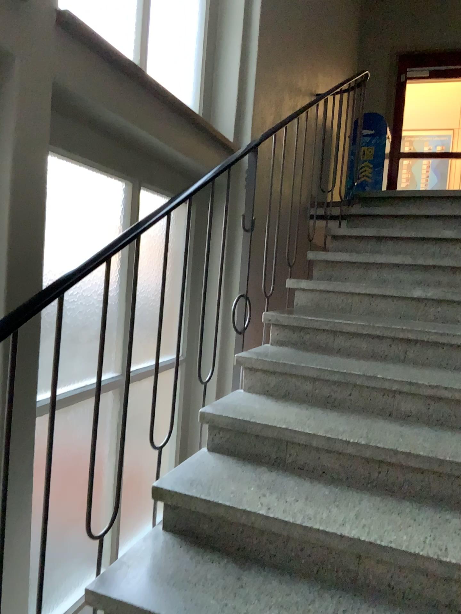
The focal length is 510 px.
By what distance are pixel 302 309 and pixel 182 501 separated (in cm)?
125

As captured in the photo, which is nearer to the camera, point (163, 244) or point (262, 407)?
point (163, 244)

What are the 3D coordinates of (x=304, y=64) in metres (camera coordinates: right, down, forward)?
(0.63, -1.97, 4.27)

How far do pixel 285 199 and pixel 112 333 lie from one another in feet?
4.54

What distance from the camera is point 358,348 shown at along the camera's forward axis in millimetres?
2256

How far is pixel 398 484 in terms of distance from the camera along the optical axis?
1625mm

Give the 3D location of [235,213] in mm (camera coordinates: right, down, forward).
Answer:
(31, -474, 2777)

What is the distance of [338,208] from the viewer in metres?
3.35

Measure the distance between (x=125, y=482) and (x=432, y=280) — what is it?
5.80ft

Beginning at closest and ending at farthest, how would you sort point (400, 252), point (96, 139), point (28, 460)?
point (28, 460) → point (96, 139) → point (400, 252)

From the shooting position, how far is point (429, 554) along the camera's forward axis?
4.33 ft

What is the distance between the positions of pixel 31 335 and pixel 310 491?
101 centimetres

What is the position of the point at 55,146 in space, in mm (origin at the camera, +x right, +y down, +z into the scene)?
(-545, -482, 1592)

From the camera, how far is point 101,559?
5.85 ft

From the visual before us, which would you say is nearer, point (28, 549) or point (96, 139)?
point (28, 549)

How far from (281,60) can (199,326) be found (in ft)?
6.86

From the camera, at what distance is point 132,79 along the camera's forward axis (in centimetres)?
174

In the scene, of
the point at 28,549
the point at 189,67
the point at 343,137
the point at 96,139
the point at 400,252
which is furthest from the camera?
the point at 343,137

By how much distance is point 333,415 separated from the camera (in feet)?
6.36

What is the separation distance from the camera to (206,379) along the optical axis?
2.02m

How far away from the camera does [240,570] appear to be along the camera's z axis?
1442 millimetres

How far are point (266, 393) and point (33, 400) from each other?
1146mm

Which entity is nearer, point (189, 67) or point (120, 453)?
point (120, 453)
